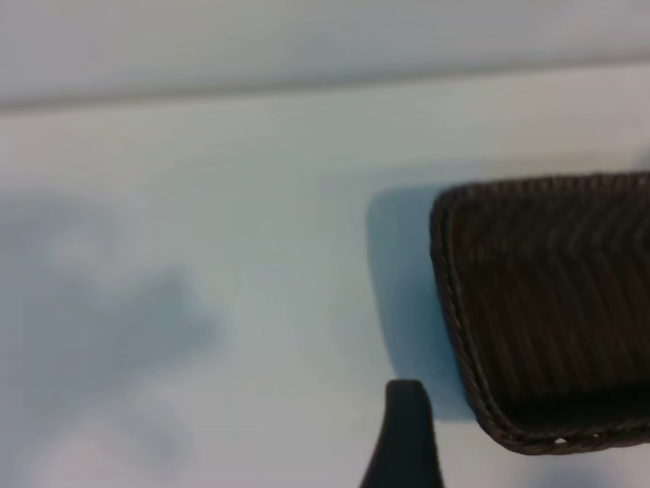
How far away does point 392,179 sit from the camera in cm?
50.9

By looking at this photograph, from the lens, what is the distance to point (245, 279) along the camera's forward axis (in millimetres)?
456

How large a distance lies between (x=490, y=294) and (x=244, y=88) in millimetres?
300

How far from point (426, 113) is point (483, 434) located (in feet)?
0.99

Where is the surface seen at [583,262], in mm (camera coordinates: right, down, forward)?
(236, 17, 497)

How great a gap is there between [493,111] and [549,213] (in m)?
0.14

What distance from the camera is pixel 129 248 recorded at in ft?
1.48

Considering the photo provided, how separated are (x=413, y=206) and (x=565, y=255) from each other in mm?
145

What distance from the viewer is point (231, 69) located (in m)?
0.52

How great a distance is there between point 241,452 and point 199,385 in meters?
0.06

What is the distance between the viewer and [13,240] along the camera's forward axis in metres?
0.44

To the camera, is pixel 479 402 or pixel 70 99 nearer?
pixel 479 402

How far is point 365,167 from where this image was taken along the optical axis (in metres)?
0.51

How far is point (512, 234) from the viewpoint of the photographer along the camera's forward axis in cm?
48.6

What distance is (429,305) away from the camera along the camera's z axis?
47.1cm

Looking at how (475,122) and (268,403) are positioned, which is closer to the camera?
(268,403)

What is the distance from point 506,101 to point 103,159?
0.40 metres

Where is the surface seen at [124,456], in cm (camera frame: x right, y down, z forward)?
(-14.3, 15.2, 39.8)

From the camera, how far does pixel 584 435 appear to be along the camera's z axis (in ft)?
1.21

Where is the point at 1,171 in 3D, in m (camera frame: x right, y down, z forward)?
(-0.268, -0.060, 0.458)
